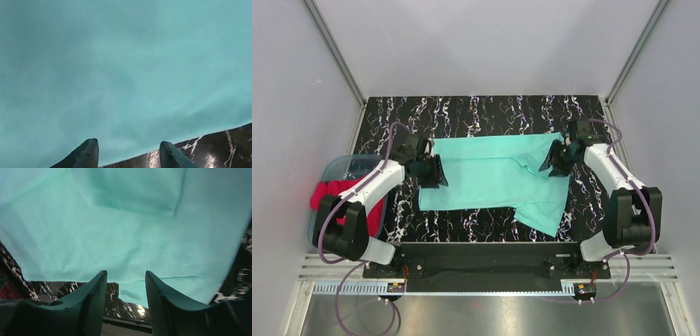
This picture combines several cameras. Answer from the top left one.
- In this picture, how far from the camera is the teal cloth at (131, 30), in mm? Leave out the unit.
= 208
